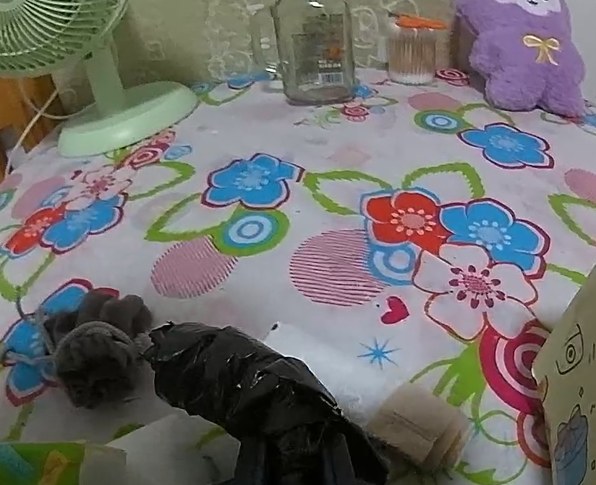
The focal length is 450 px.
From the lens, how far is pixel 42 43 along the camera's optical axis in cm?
32.7

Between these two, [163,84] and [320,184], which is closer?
[320,184]

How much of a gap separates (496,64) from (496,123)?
3.05 inches

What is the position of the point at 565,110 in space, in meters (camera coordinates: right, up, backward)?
(0.280, 0.156, -0.402)

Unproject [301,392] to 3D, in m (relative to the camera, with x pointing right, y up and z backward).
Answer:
(0.001, -0.039, -0.111)

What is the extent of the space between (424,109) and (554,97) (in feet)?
0.484

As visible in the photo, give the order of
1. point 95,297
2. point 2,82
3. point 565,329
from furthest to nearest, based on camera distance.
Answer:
1. point 2,82
2. point 95,297
3. point 565,329

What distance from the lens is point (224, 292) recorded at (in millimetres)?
238

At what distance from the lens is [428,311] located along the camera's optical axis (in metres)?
0.213

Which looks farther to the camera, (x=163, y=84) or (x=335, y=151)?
(x=163, y=84)

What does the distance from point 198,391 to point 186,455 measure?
40mm

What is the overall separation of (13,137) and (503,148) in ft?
2.196

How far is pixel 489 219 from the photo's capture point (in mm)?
268

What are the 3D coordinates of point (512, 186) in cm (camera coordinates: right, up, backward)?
(15.4, 4.7, -29.8)

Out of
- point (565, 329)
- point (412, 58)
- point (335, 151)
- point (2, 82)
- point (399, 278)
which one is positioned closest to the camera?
point (565, 329)

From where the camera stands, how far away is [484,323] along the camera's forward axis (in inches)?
7.99

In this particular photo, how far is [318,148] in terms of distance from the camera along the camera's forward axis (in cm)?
36.2

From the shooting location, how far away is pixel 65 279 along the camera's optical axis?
0.885 feet

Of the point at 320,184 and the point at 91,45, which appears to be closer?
the point at 320,184

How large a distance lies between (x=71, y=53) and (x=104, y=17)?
47 mm

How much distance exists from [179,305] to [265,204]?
0.327 feet

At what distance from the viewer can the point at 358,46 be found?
0.535 meters

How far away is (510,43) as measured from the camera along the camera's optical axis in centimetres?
39.2
